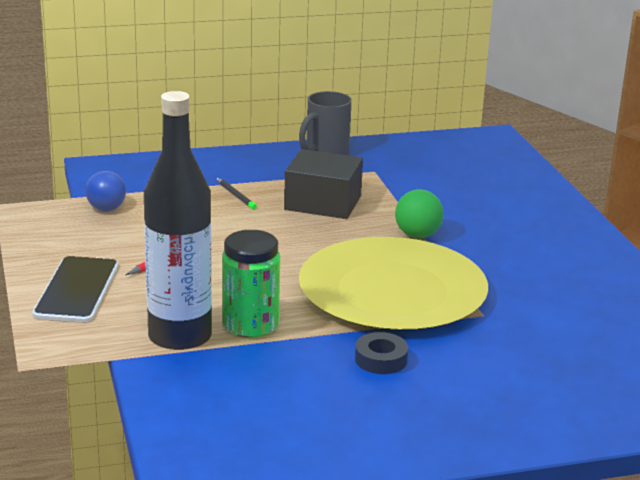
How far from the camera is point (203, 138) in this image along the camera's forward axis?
222.5 cm

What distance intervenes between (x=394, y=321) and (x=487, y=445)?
0.808ft

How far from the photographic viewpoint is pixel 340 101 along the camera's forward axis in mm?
2045

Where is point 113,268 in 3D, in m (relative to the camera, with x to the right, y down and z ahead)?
(-0.265, 0.037, 1.689)

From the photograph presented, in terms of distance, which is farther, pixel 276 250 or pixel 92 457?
pixel 92 457

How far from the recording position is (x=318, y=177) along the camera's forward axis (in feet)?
6.029

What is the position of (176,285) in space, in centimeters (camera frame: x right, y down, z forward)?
(-16.3, 5.2, 149.6)

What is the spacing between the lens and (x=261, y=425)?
140.7 cm

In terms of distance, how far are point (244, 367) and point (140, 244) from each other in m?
0.334

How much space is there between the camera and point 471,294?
164.9cm

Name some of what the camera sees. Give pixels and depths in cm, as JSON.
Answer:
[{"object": "bottle", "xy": [178, 237], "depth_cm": 146.8}, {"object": "plate", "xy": [393, 282], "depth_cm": 168.8}]

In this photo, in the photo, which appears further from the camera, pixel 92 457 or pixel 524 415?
pixel 92 457

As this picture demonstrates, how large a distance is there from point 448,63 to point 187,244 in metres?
0.941

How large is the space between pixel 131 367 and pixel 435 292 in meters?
0.407

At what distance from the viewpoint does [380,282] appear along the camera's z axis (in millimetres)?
1687

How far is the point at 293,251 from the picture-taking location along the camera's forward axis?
69.46 inches

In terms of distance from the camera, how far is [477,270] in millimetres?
1699

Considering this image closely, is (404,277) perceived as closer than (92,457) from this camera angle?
Yes
